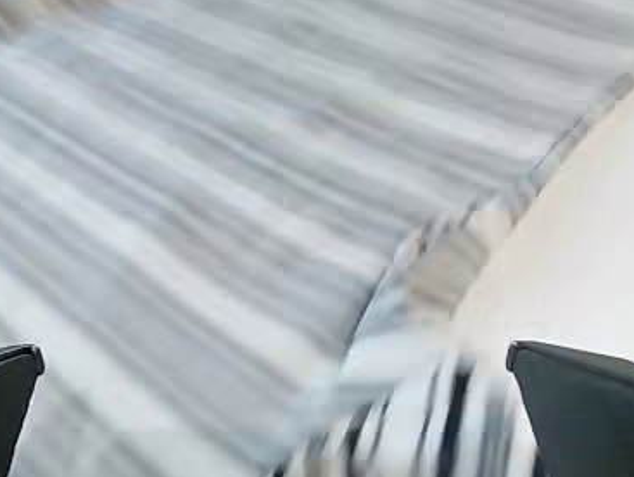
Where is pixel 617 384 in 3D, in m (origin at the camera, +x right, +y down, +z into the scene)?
(0.040, 0.020, 0.071)

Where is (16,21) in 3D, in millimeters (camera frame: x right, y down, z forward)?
(-175, -124, 318)

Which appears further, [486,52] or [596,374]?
[486,52]

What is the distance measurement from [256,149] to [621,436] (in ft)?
0.659

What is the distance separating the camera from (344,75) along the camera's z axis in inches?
11.13

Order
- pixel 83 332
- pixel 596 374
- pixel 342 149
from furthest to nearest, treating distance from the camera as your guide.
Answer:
pixel 342 149, pixel 83 332, pixel 596 374

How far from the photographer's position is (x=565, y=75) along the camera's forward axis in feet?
0.900

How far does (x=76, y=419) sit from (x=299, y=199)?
4.75 inches

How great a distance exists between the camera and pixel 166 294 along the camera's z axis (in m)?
0.189

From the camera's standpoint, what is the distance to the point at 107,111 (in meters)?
0.265

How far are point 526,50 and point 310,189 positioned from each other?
0.143 m

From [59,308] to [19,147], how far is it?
10.2cm

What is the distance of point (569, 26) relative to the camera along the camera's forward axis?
0.302m

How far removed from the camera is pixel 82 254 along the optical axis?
0.202m

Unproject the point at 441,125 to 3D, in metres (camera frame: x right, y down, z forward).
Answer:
(0.056, -0.050, 0.254)

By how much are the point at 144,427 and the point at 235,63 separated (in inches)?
8.05

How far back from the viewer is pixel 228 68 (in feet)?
0.951

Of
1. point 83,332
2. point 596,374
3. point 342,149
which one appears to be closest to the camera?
point 596,374

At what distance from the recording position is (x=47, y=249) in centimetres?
20.4

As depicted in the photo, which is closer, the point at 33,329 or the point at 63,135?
the point at 33,329

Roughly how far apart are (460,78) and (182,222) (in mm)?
156

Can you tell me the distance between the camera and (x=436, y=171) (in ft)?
0.761

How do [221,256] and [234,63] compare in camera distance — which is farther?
[234,63]
